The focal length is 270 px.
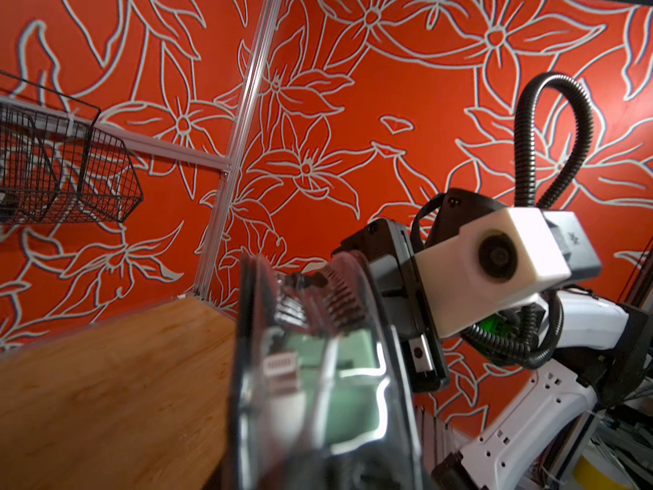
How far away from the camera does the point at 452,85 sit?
0.630 metres

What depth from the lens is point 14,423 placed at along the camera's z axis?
0.398 metres

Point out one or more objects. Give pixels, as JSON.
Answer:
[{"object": "case", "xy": [313, 381]}]

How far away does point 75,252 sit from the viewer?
0.559 m

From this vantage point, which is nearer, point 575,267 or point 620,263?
point 575,267

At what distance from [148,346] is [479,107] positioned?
0.891 metres

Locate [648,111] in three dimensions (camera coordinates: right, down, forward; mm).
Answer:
(623, -242, 519)

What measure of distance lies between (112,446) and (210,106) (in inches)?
27.06

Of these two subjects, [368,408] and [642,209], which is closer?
[368,408]

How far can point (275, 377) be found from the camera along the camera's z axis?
0.213ft

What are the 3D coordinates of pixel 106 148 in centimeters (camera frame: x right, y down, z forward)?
(-42.3, -17.4, 52.4)

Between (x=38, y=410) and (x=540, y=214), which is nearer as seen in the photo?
(x=540, y=214)

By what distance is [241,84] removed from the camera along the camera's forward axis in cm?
78.4

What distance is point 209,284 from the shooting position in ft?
3.056

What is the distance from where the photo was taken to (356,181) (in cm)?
73.0

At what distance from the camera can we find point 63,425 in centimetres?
41.6

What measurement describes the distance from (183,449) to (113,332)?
32.1 centimetres

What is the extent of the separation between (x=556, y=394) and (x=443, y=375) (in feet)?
1.185
